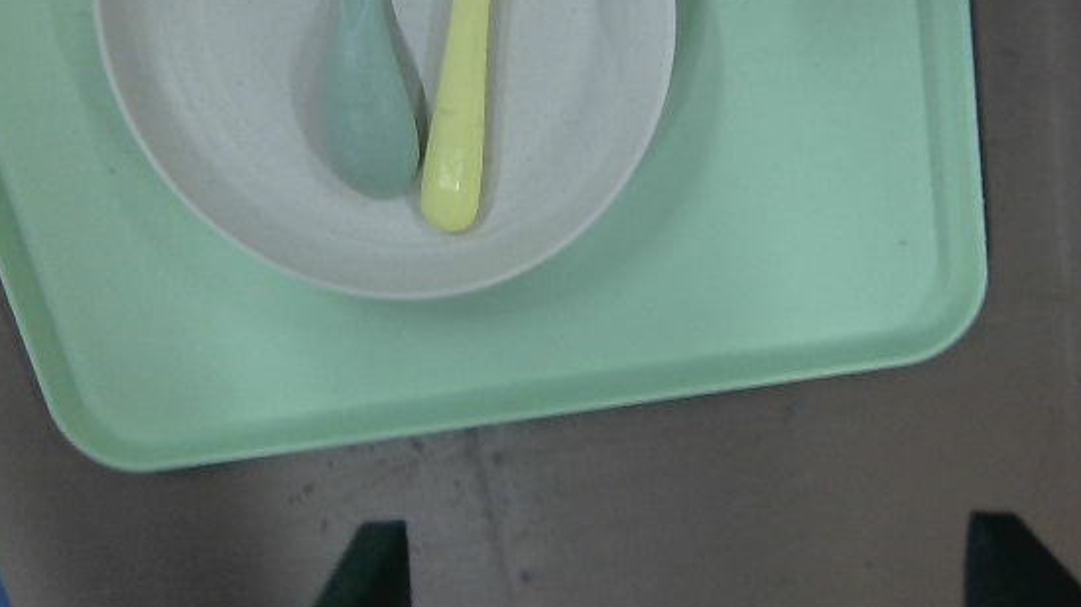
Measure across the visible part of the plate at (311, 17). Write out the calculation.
Real size ≈ 19.4 cm
Endpoints: (95, 17), (674, 17)
Size in the image = 674 - 95 = 579 px
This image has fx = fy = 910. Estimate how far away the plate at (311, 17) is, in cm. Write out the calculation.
Distance = focal length × real size / size in the image = 910 × 19.4 / 579 = 30.5 cm
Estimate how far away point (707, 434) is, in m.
0.374
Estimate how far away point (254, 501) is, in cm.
38.6
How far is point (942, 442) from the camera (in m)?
0.373
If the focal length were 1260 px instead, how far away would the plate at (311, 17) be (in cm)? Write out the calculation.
Distance = focal length × real size / size in the image = 1260 × 19.4 / 579 = 42.2 cm
